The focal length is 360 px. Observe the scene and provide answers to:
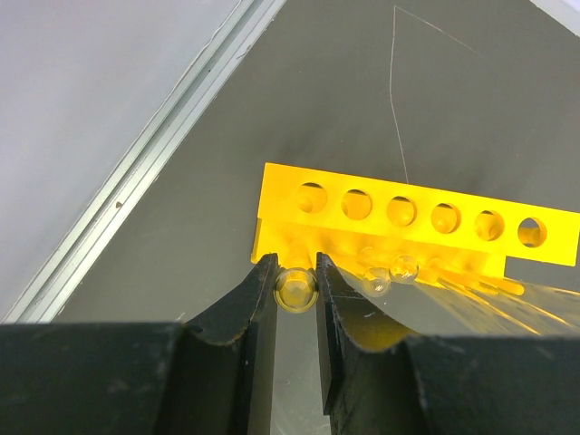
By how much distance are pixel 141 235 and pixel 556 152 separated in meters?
0.414

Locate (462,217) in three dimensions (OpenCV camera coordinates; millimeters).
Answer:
(119, 0, 249)

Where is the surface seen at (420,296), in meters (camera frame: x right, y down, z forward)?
(0.121, 0.075, 0.337)

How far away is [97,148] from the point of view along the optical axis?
306mm

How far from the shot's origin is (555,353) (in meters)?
0.032

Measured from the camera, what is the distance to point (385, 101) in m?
0.344

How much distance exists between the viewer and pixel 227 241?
33.2cm

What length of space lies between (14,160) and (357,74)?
0.291m

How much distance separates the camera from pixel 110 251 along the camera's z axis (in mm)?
327

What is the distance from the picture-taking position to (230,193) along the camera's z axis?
0.334 meters

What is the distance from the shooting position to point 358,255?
309 mm

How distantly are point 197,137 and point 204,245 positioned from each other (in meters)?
0.102

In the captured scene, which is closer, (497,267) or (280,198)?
(280,198)

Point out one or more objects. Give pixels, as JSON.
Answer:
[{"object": "thin clear glass tube", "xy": [296, 288]}]

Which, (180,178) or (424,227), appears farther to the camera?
(180,178)

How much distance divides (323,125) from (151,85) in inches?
6.35

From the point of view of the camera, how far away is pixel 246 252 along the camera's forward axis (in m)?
0.332

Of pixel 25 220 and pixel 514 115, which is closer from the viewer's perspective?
pixel 25 220
